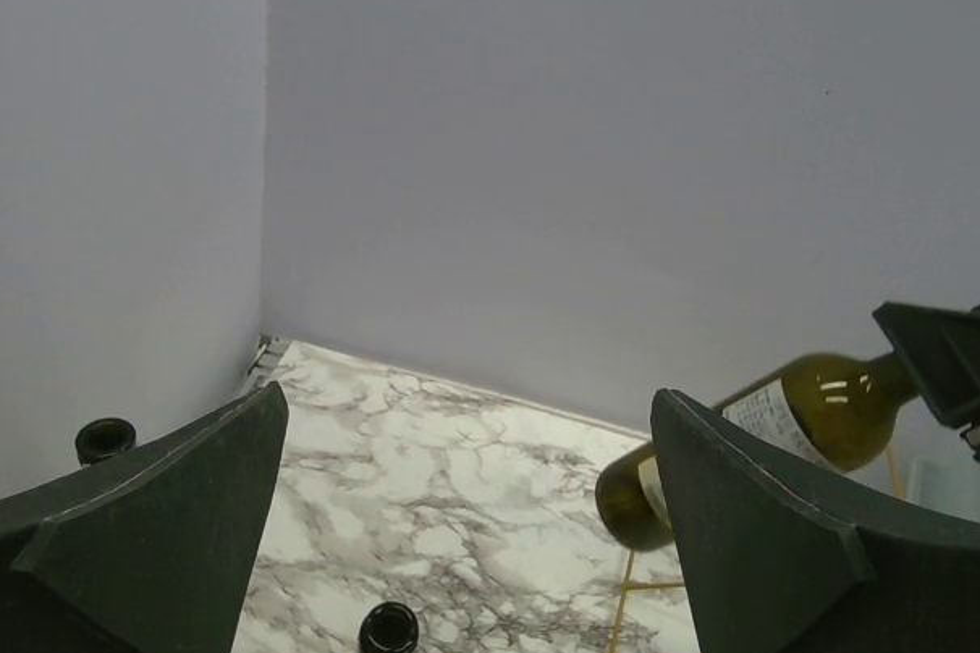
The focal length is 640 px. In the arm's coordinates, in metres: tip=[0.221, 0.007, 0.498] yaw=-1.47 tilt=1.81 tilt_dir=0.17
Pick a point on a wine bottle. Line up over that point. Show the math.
Wine bottle: at (783, 421)
Spot straight below the gripper: below the image
Error right in the image ≈ 0.216 m
Error up in the image ≈ 0.164 m
Image right, in the arm's axes = (cos(yaw), sin(yaw)) = (cos(-1.47), sin(-1.47)) = (0.101, -0.995)
Image up, in the arm's axes = (-sin(yaw), cos(yaw)) = (0.995, 0.101)
Move = error right × image right + error up × image up = 0.216 × (0.101, -0.995) + 0.164 × (0.995, 0.101) = (0.185, -0.198) m
New position = tip + move = (0.221, 0.007) + (0.185, -0.198) = (0.406, -0.191) m
Distance to move = √(0.185² + (-0.198)²) = 0.271 m
Lined up to begin with (within 0.02 m)? 0.271 ≥ 0.02, so no
